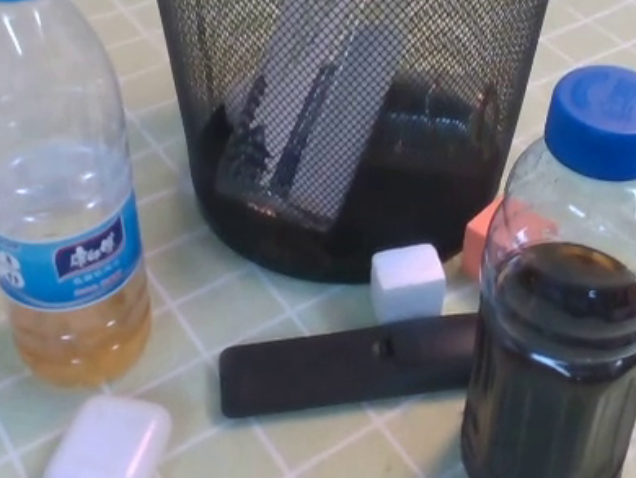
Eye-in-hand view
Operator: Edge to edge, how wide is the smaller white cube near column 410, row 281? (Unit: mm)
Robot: Just about 37mm.
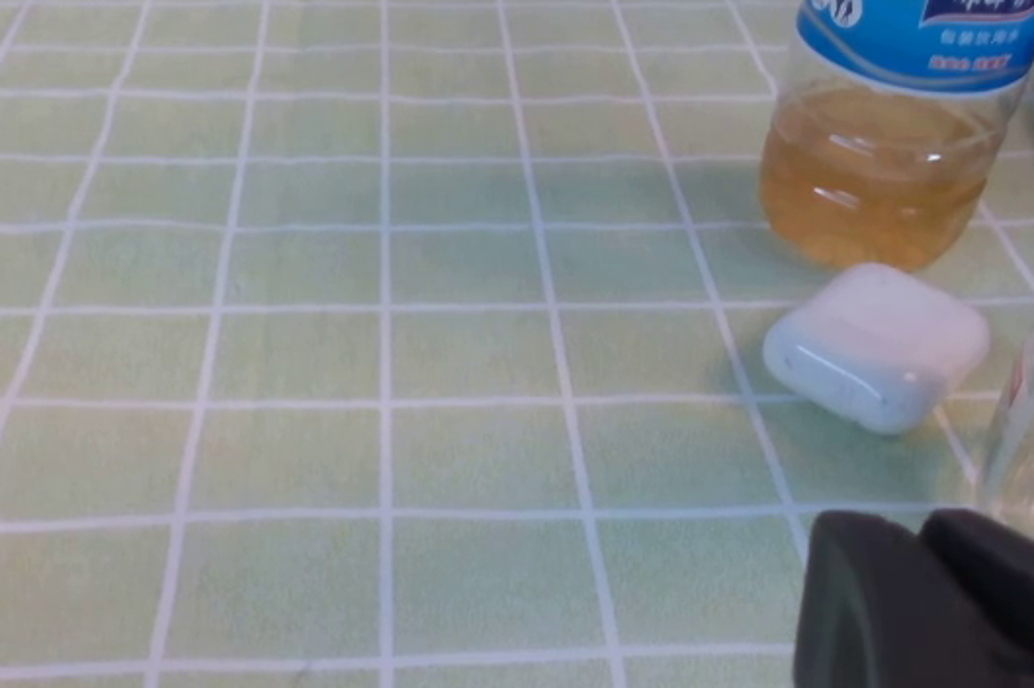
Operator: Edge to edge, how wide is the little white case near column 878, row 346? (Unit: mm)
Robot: Just about 41mm.
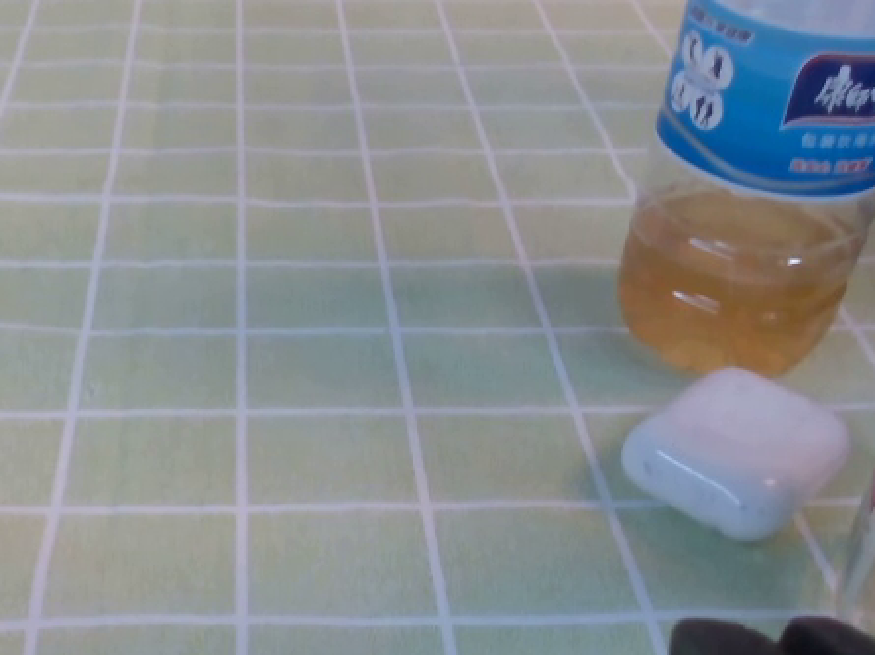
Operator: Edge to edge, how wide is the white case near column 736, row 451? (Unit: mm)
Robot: Just about 42mm.
